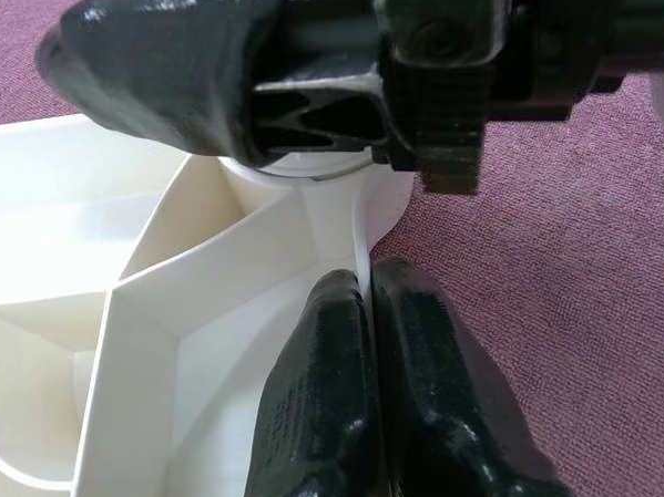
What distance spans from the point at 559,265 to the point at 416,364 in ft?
0.303

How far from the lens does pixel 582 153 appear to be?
0.504 ft

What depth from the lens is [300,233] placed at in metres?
0.135

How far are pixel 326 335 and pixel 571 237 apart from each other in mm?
103

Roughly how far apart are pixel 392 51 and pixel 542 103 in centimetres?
2.5

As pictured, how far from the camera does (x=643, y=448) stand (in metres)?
0.109

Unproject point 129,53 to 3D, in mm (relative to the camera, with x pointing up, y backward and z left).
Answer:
(27, -61, 28)

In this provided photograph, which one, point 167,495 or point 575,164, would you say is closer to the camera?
point 167,495

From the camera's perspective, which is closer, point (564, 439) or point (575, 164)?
point (564, 439)

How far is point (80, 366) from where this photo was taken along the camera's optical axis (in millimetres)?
147

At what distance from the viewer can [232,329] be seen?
0.462ft

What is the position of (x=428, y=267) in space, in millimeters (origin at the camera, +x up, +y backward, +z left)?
(-6, -140, -30)

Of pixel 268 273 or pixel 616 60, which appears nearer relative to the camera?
pixel 616 60

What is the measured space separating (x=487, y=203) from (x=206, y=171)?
0.090 m

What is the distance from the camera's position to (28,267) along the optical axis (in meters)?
0.181

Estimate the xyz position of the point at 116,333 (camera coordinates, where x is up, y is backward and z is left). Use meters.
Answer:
(-0.022, -0.117, 0.056)

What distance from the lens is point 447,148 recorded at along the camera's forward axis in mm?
68

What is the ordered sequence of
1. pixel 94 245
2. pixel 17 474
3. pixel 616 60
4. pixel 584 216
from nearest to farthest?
pixel 616 60 < pixel 17 474 < pixel 584 216 < pixel 94 245

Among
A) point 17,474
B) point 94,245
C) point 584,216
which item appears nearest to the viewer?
point 17,474

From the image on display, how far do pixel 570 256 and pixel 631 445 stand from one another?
2.06 inches

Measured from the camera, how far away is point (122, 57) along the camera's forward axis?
61 millimetres

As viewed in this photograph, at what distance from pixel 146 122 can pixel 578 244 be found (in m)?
0.125

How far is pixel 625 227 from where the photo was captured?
138mm
